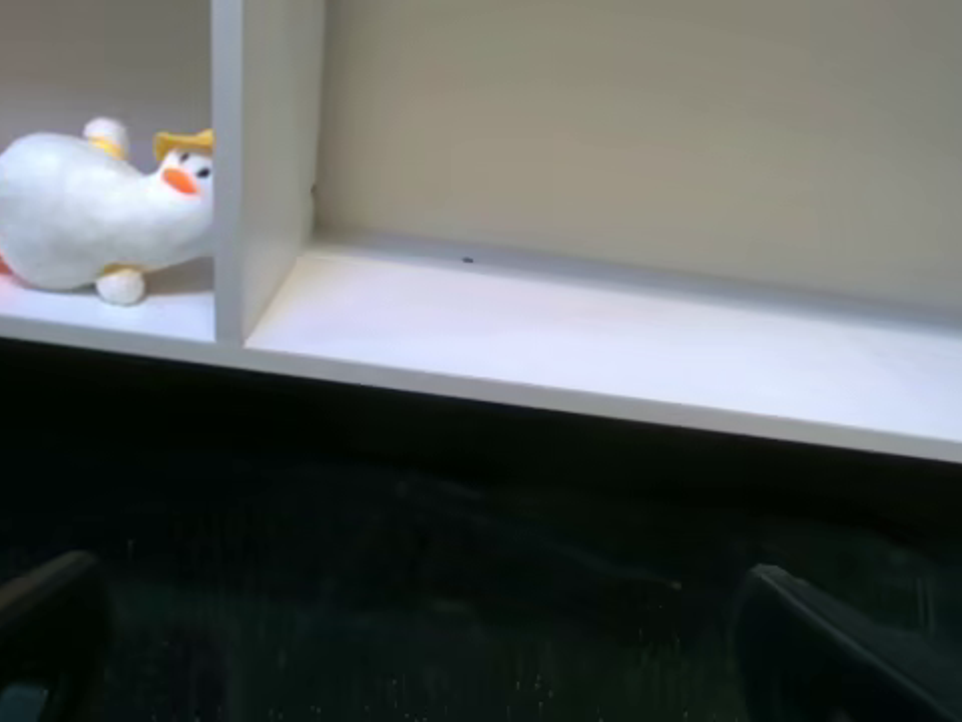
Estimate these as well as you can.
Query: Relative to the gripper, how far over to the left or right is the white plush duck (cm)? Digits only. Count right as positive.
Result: -15.7
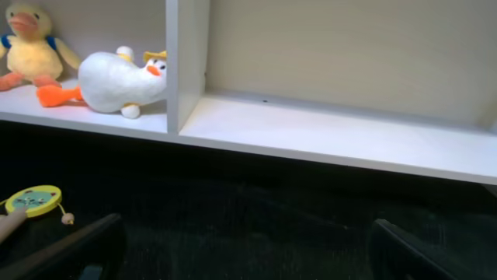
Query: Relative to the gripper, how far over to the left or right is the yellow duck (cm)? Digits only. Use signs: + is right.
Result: -32.0
